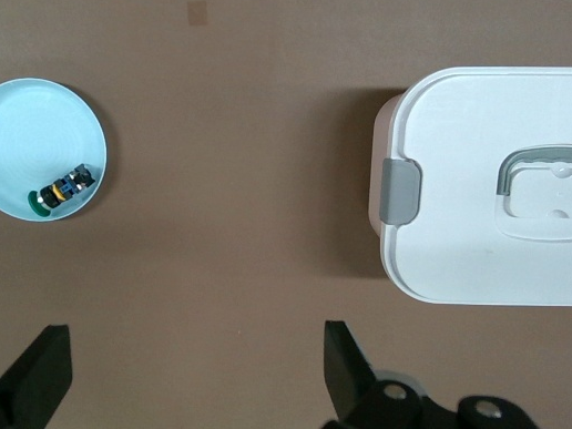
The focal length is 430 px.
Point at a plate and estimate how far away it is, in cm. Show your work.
Position in the image: (30, 130)
Opposite edges: (34, 79), (34, 221)
Span in the image = 221 - 79 = 142 px
Real span ≈ 18.4 cm
Depth = focal length * real span / span in the image = 430 * 18.4 / 142 = 55.7 cm
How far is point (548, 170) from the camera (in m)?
0.409
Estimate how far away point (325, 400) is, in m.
0.625
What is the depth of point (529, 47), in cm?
53.9
